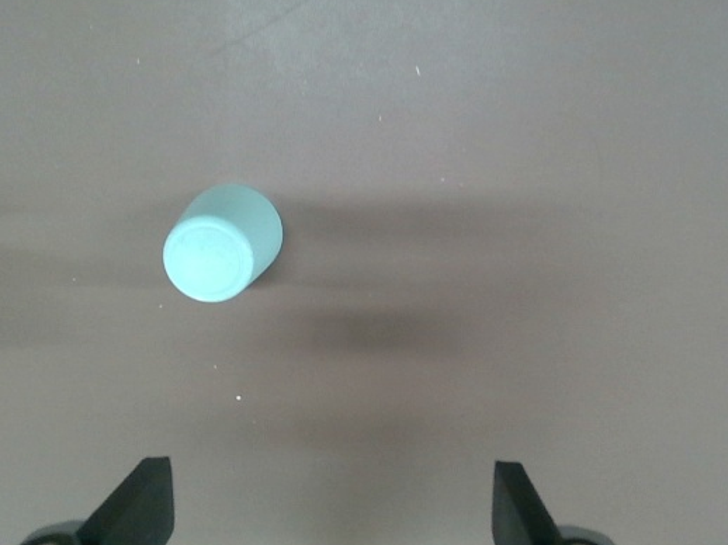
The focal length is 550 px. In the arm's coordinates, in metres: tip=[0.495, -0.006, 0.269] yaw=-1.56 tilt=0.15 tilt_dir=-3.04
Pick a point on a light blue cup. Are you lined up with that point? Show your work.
Light blue cup: pixel (225, 239)
Spot straight below the gripper: (351, 259)
Offset right in the picture ≈ -0.076 m
Offset up in the picture ≈ 0.035 m
Picture right, in the arm's axes = (cos(yaw), sin(yaw)) = (cos(-1.56), sin(-1.56)) = (0.011, -1.000)
Picture up, in the arm's axes = (-sin(yaw), cos(yaw)) = (1.000, 0.011)
Move = offset right · picture right + offset up · picture up = -0.076 · (0.011, -1.000) + 0.035 · (1.000, 0.011) = (0.034, 0.076) m
New position = tip + move = (0.495, -0.006) + (0.034, 0.076) = (0.529, 0.070) m
Length of the move = √(0.034² + 0.076²) = 0.083 m
Lined up (within 0.02 m)? 0.083 ≥ 0.02, so no
